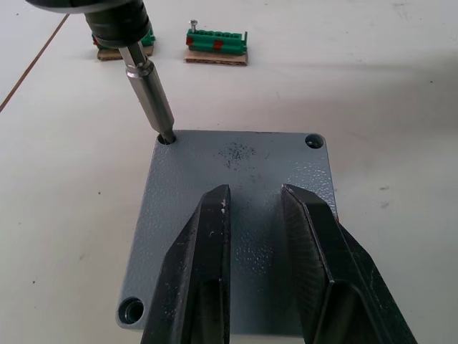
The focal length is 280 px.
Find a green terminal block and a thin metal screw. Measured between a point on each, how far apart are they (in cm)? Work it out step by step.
Green terminal block: at (201, 39), depth ≈ 21.5 cm
Thin metal screw: at (193, 21), depth ≈ 21.0 cm
Offset across the image ≈ 1.2 cm
Depth offset = 21.5 − 21.0 = 0.5 cm
Total distance = √(offset across the image² + depth offset²) = √(1.2² + 0.5²) = 1.3 cm
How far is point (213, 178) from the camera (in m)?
0.107
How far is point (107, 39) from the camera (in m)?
0.074
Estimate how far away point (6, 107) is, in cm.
19.9
